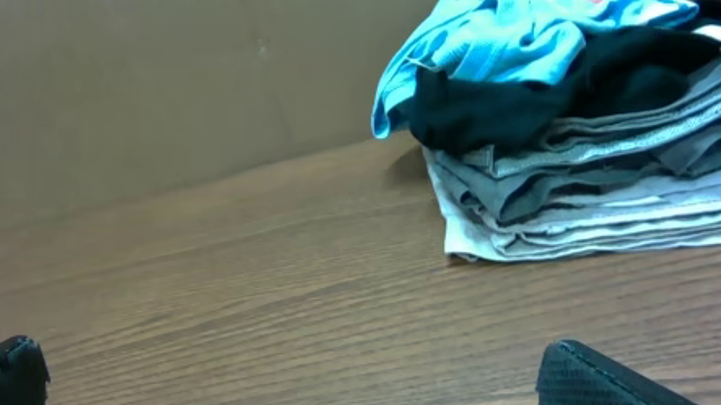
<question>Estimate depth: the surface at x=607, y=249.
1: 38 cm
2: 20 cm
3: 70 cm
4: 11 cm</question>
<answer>1</answer>
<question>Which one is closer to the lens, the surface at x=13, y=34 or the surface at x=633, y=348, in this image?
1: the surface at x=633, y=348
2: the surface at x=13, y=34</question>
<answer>1</answer>
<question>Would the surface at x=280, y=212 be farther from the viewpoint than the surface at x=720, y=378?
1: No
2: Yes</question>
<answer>2</answer>
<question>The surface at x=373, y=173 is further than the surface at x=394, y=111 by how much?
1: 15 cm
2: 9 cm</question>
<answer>2</answer>
